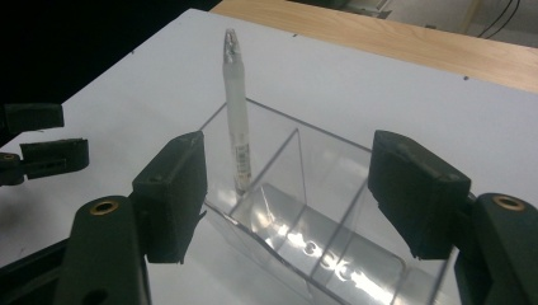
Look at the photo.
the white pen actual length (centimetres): 10
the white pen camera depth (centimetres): 15
